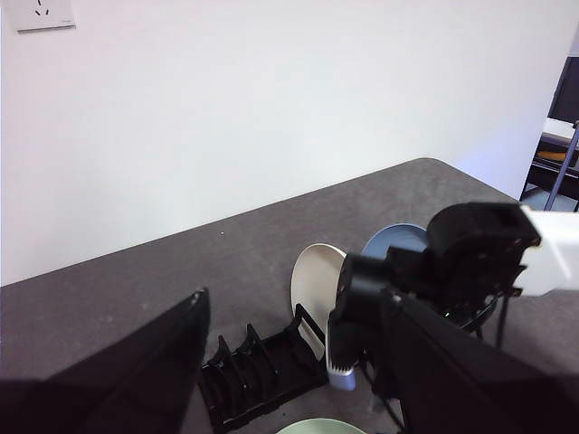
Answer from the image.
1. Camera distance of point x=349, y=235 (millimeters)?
966
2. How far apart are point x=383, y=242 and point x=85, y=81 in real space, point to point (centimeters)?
60.5
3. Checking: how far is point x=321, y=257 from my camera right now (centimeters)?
67.6
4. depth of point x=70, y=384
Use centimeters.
6.9
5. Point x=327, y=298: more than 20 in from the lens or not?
Yes.
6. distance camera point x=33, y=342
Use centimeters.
72.1
